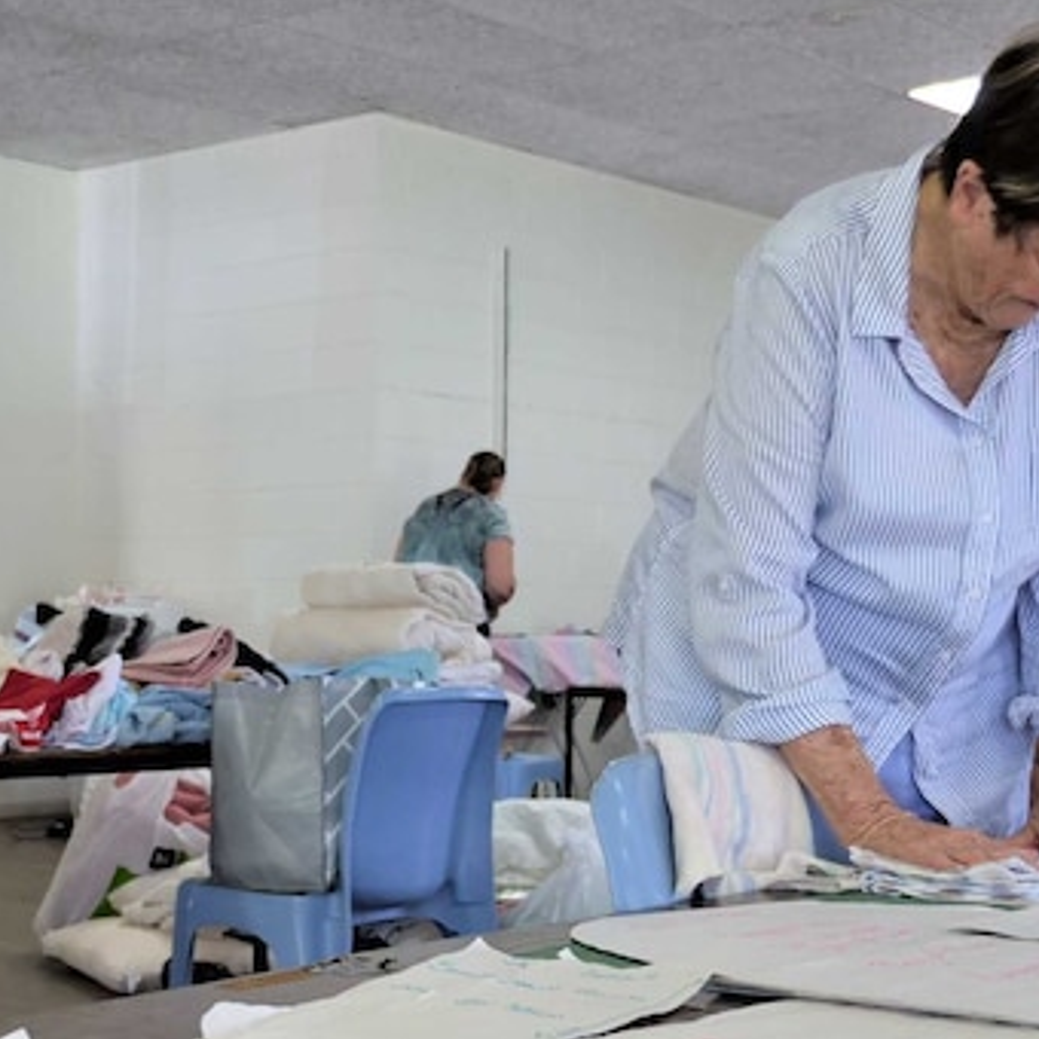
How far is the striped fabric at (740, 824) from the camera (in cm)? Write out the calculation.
Edge pixels: (649, 738), (811, 860)
Actual size ≈ 16.4 cm
Size in the image = √((811 - 649)² + (860 - 738)²) = 203 px
Focal length ≈ 2030 px
Distance = focal length × actual size / size in the image = 2030 × 16.4 / 203 = 164.0 cm
